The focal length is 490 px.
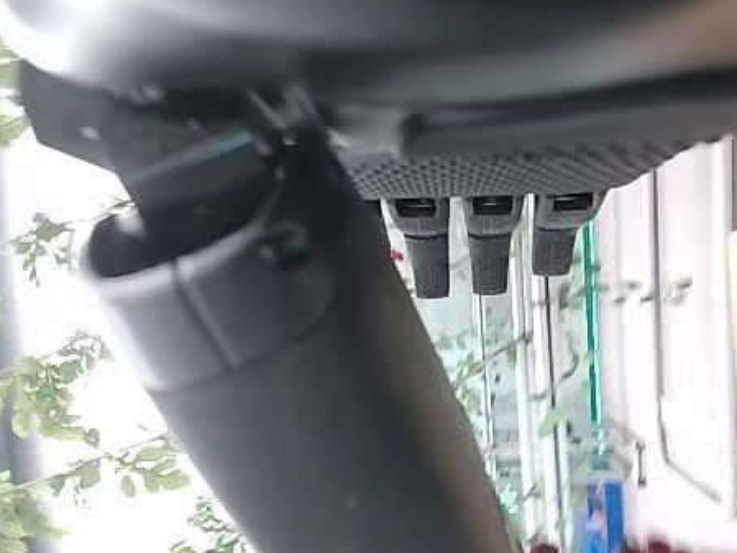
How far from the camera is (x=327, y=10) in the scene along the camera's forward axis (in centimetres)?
5.5

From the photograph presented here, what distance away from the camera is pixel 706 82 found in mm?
54

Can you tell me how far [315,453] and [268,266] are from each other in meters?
0.026

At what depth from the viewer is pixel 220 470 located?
2.66 inches

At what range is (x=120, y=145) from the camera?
61mm

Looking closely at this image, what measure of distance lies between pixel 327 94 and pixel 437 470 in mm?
54

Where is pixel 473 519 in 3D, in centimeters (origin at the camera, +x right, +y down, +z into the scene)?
(1.7, 4.1, 7.8)

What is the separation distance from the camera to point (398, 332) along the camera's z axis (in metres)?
0.070

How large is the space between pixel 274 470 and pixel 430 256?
0.106m

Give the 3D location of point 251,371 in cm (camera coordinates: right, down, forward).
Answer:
(-1.4, 1.2, 6.1)

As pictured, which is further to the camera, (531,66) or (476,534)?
(476,534)

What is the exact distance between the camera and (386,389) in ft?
0.222

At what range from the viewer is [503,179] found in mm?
93

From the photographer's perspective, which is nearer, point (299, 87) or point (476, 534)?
point (299, 87)

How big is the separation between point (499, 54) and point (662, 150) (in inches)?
1.16

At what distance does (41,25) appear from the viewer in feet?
0.193

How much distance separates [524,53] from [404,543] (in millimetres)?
68

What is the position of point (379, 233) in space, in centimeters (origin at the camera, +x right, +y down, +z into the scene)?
(0.1, -0.6, 7.2)

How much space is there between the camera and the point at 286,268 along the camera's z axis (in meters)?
0.059

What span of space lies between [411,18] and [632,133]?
0.030m
